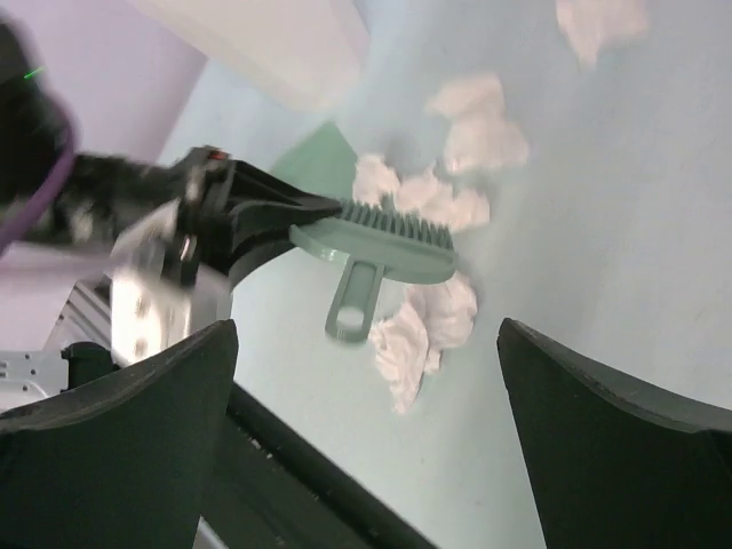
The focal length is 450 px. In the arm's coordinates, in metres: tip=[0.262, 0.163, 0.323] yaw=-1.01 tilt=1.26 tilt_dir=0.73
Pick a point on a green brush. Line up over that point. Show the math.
Green brush: at (380, 245)
Where the gripper would land: (529, 390)
Offset right in the picture ≈ -0.056 m
Offset up in the picture ≈ 0.086 m
Picture right, in the arm's axes = (cos(yaw), sin(yaw)) = (cos(-1.01), sin(-1.01)) = (0.532, -0.847)
Picture up, in the arm's axes = (-sin(yaw), cos(yaw)) = (0.847, 0.532)
Move = offset right · picture right + offset up · picture up = -0.056 · (0.532, -0.847) + 0.086 · (0.847, 0.532) = (0.043, 0.093) m
New position = tip + move = (0.262, 0.163) + (0.043, 0.093) = (0.305, 0.256) m
Distance to move = √(0.043² + 0.093²) = 0.102 m
Lined up to begin with (within 0.02 m)? 0.102 ≥ 0.02, so no
